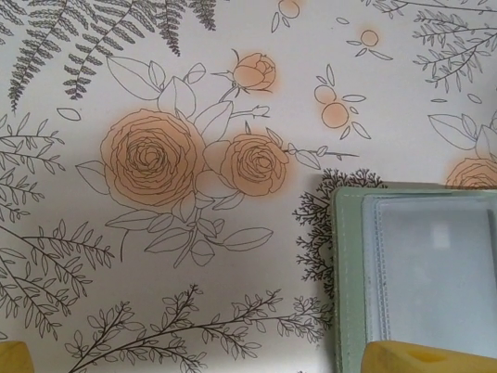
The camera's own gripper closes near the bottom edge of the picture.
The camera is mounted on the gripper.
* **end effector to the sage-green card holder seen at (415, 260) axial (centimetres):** 5.3
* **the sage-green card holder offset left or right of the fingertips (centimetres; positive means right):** +8.3
